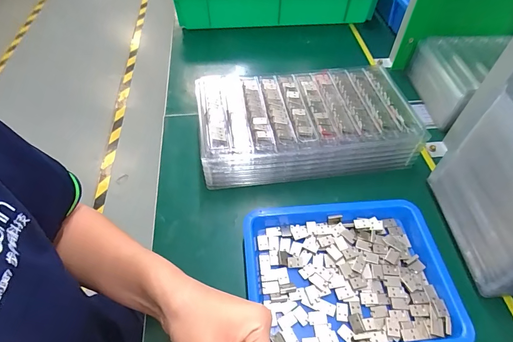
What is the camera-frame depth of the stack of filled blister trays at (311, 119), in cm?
45.4
